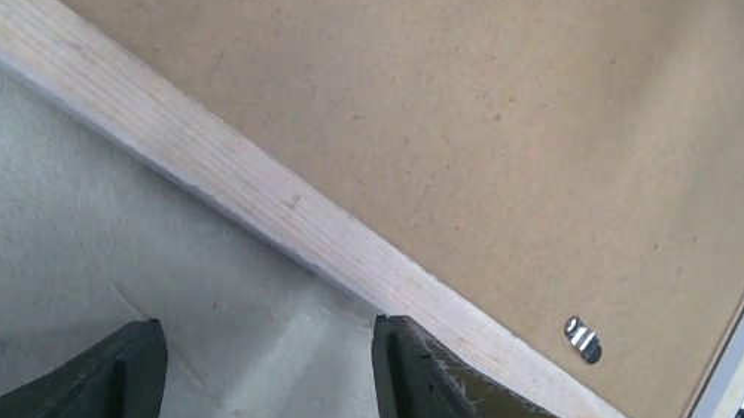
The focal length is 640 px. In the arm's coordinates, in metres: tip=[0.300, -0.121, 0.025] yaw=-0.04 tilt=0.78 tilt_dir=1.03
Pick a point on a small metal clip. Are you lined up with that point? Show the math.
Small metal clip: at (581, 336)
Where the gripper would land, going straight down: (249, 316)
Offset right in the picture ≈ 0.118 m
Offset up in the picture ≈ -0.023 m
Picture right, in the arm's axes = (cos(yaw), sin(yaw)) = (cos(-0.04), sin(-0.04)) = (0.999, -0.040)
Picture up, in the arm's axes = (-sin(yaw), cos(yaw)) = (0.040, 0.999)
Move = offset right * picture right + offset up * picture up = 0.118 * (0.999, -0.040) + (-0.023) * (0.040, 0.999) = (0.117, -0.028) m
Target = tip + move = (0.300, -0.121) + (0.117, -0.028) = (0.417, -0.149) m
Length of the move = sqrt(0.117^2 + (-0.028)^2) = 0.120 m
Lined up (within 0.02 m)? 0.120 >= 0.02, so no
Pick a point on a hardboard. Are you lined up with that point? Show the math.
Hardboard: at (533, 48)
Where the gripper would land, going straight down: (249, 316)
Offset right in the picture ≈ 0.088 m
Offset up in the picture ≈ 0.070 m
Picture right, in the arm's axes = (cos(yaw), sin(yaw)) = (cos(-0.04), sin(-0.04)) = (0.999, -0.040)
Picture up, in the arm's axes = (-sin(yaw), cos(yaw)) = (0.040, 0.999)
Move = offset right * picture right + offset up * picture up = 0.088 * (0.999, -0.040) + 0.070 * (0.040, 0.999) = (0.091, 0.066) m
Target = tip + move = (0.300, -0.121) + (0.091, 0.066) = (0.391, -0.055) m
Length of the move = sqrt(0.091^2 + 0.066^2) = 0.112 m
Lined up (within 0.02 m)? 0.112 >= 0.02, so no
